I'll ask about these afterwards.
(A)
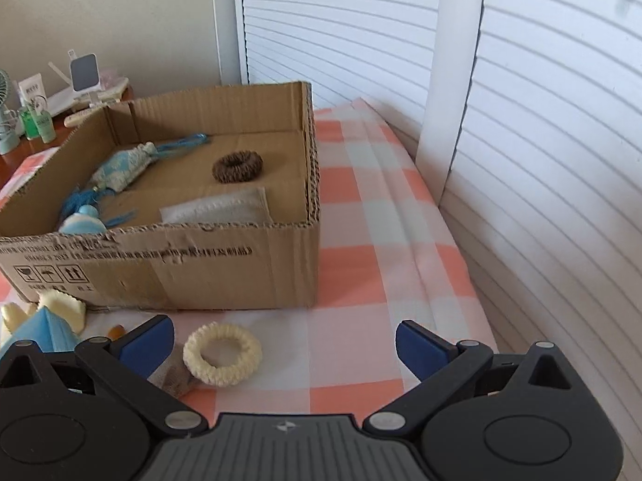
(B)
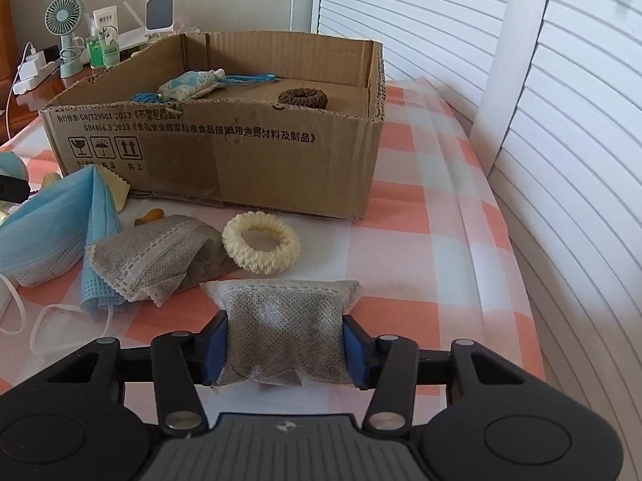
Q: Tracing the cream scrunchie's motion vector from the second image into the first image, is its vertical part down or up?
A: down
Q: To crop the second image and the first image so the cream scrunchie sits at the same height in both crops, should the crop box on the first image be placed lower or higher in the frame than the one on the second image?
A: lower
